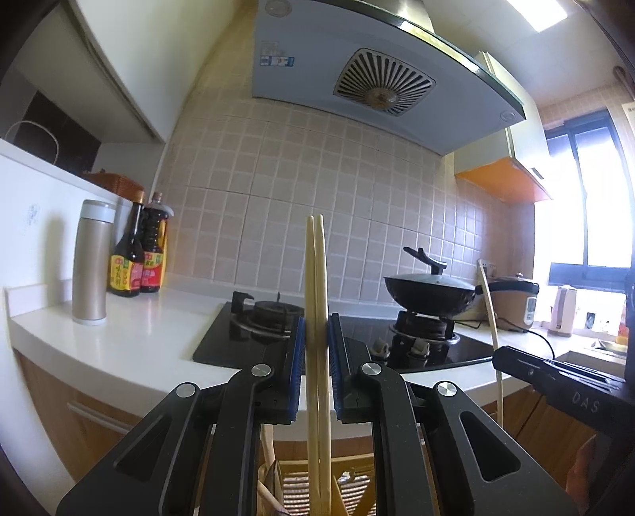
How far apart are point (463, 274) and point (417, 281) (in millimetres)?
648

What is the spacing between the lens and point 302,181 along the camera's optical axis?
2.749ft

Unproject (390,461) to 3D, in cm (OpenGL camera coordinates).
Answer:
(1.8, -4.9, -4.3)

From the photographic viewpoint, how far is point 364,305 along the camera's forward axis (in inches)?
34.98

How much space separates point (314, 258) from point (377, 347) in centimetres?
34.2

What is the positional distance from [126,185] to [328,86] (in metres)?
0.76

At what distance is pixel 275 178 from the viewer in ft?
2.67

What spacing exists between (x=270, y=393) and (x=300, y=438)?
223 mm

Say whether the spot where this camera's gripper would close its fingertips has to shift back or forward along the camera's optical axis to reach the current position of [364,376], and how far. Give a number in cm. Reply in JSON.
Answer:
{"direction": "back", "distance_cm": 5.1}

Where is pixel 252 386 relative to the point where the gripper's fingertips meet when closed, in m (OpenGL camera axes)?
(-0.021, -0.007, 0.059)

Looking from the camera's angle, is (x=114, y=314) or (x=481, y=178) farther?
(x=481, y=178)

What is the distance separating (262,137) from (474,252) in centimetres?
110.4

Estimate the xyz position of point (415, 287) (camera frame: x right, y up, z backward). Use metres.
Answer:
(0.249, -0.062, -0.582)

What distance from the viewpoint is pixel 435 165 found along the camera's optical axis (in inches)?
38.65

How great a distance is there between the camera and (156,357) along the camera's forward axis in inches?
10.26

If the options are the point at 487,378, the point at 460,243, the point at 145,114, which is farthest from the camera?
the point at 460,243

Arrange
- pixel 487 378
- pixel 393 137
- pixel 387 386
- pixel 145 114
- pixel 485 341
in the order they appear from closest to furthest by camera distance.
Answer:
pixel 387 386, pixel 487 378, pixel 145 114, pixel 485 341, pixel 393 137

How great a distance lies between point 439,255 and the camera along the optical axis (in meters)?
0.99

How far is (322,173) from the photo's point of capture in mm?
855

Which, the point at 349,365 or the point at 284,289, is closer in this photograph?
the point at 349,365

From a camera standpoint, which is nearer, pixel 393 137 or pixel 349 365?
pixel 349 365

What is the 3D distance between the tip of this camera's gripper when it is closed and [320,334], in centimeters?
0.5

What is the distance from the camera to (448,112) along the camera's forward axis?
690mm

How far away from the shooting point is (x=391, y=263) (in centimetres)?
93.2

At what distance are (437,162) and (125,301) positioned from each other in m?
1.29

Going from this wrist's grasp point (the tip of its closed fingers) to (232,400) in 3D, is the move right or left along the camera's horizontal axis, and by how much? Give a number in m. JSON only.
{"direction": "left", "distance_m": 0.027}

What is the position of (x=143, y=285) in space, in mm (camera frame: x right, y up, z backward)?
(-484, -65, -553)
